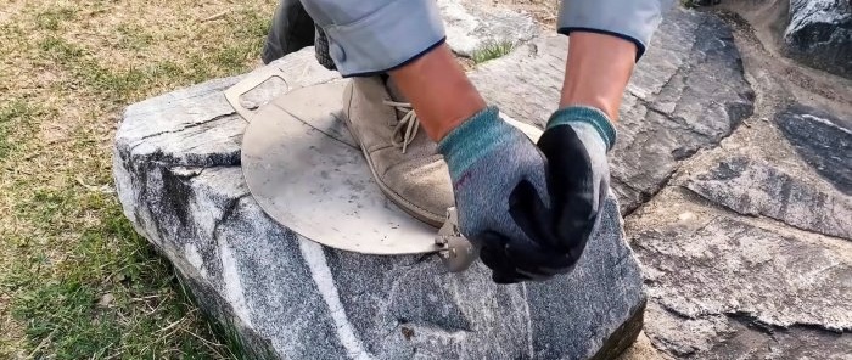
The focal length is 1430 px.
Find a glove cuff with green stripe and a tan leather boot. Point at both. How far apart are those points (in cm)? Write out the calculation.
Glove cuff with green stripe: at (586, 122), depth: about 174.3 cm
Tan leather boot: at (398, 150), depth: about 203.7 cm
Offset in the image plane: about 23.6 cm
Depth offset = 203.7 - 174.3 = 29.4 cm
Total distance = sqrt(offset in the image plane^2 + depth offset^2) = sqrt(23.6^2 + 29.4^2) = 37.7 cm
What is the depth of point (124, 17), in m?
3.057
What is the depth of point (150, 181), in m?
2.156
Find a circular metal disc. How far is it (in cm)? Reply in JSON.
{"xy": [323, 176], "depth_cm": 207.7}
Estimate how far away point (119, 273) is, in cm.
227.6
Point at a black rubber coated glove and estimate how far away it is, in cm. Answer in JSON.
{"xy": [565, 196], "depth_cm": 167.7}
